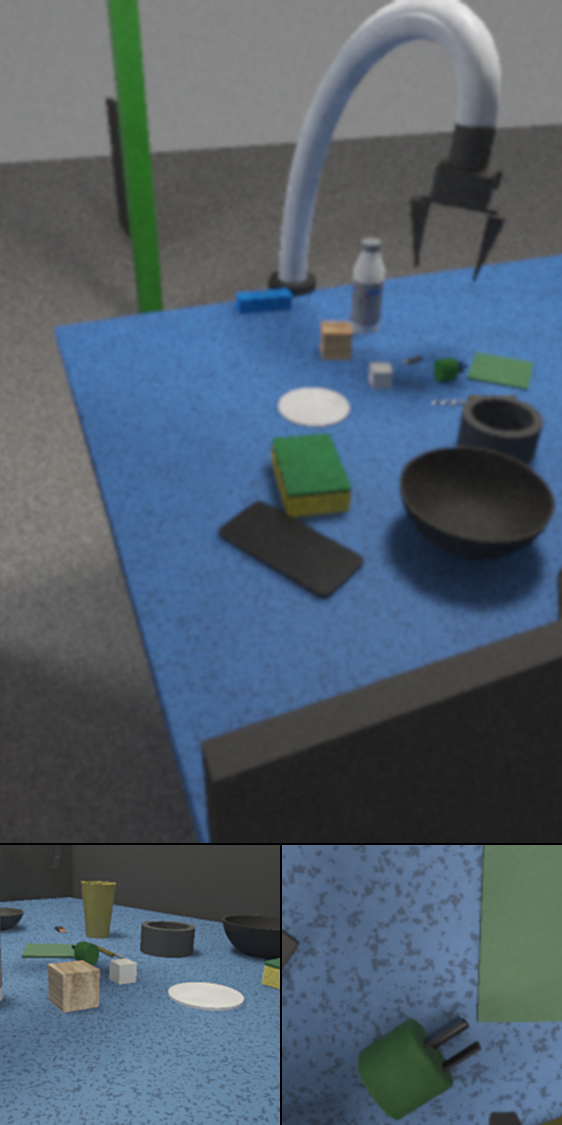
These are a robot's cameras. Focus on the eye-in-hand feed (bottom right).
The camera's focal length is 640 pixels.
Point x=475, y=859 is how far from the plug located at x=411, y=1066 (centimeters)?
Somewhere around 8 centimeters.
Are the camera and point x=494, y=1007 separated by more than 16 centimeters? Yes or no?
Yes
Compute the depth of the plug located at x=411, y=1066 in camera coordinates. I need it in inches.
The depth is 9 inches.
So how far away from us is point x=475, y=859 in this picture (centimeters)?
Somewhere near 25 centimeters.
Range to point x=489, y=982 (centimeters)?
Around 26 centimeters.
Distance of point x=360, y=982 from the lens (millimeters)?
Roughly 263 millimeters.
